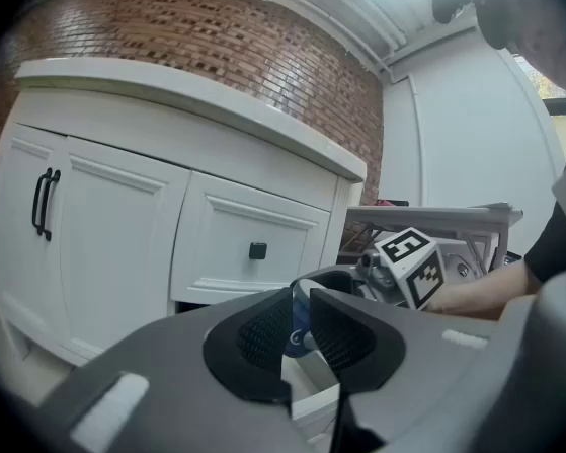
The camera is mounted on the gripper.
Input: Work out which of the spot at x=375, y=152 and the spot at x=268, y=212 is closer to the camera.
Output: Of the spot at x=375, y=152 and the spot at x=268, y=212, nearest the camera position is the spot at x=268, y=212.
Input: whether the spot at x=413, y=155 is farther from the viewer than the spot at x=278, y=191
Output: yes
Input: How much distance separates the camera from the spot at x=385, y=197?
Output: In this image, the depth of the spot at x=385, y=197 is roughly 110.2 cm.
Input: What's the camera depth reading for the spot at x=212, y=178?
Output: The spot at x=212, y=178 is at a depth of 23.5 cm.
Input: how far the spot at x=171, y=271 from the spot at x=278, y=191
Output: distance from the spot at x=171, y=271 to the spot at x=278, y=191 is roughly 23.6 cm
